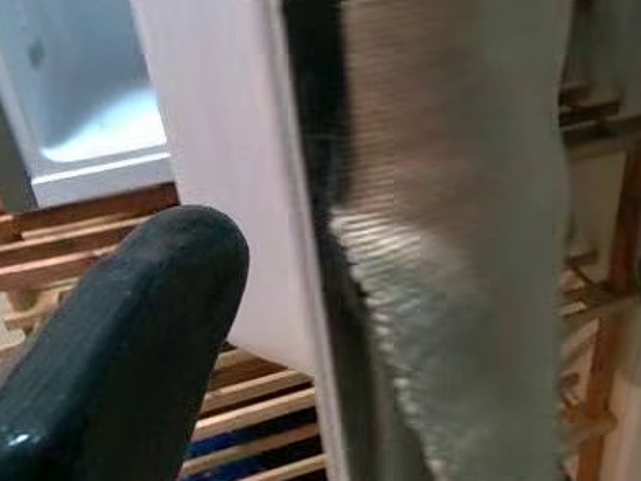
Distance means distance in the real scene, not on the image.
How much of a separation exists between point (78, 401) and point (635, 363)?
747mm

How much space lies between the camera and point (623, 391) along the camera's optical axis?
0.74 m

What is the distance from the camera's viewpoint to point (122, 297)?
73 millimetres

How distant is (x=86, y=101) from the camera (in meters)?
0.59

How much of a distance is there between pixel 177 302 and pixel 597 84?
62.4 centimetres

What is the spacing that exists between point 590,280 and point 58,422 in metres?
0.69

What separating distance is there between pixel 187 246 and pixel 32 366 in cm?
2.6

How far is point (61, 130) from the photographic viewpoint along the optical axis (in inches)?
20.42

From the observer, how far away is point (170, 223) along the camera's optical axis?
93mm

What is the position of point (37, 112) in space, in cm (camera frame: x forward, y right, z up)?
(48.9, -19.8, 9.1)

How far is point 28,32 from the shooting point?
18.83 inches

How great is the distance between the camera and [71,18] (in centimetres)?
61.1

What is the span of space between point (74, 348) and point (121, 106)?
0.57 meters

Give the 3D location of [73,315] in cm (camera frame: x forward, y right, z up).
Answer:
(7.1, -2.5, -0.7)

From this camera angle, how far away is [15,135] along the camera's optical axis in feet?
1.61

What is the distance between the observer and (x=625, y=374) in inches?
28.75

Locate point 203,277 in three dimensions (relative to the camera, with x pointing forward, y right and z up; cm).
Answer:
(9.0, -1.5, -0.5)

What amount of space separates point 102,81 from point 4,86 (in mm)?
172

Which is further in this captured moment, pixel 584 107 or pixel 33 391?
pixel 584 107
